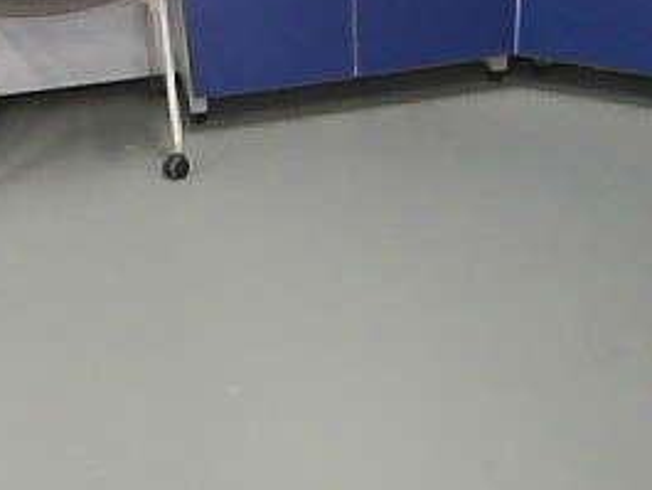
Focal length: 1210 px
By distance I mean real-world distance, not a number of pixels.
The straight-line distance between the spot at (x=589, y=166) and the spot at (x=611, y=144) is 12.6 cm.
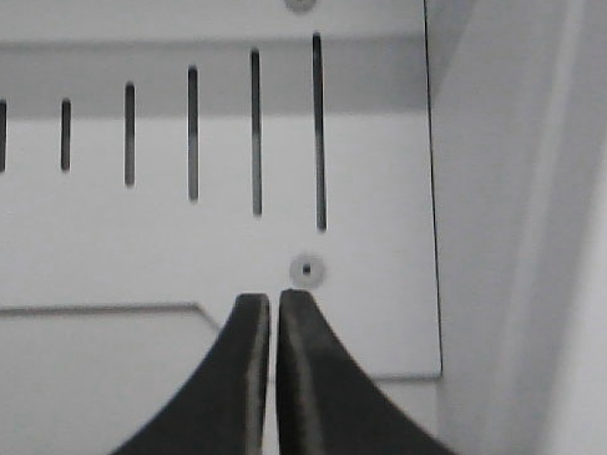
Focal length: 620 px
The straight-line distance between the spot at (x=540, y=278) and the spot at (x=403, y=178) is 40.2 cm.
